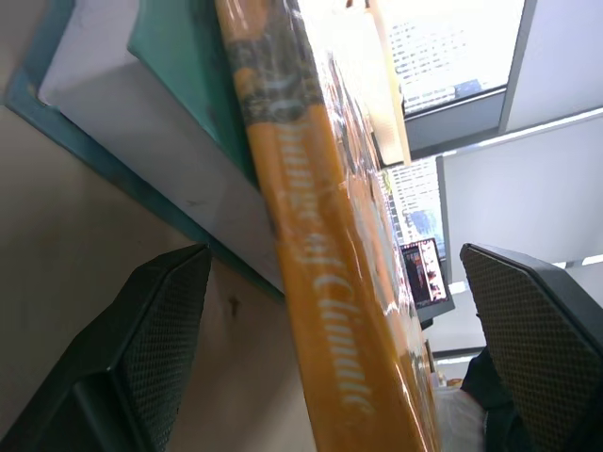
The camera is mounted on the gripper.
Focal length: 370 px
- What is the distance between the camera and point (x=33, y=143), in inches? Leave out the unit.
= 3.0
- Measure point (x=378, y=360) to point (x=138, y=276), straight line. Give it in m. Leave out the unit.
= 0.050
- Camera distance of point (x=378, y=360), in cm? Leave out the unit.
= 7.3
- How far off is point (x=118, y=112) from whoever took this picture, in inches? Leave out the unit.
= 3.1
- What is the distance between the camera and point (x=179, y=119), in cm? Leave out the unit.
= 7.8
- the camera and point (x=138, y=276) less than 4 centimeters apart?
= No.
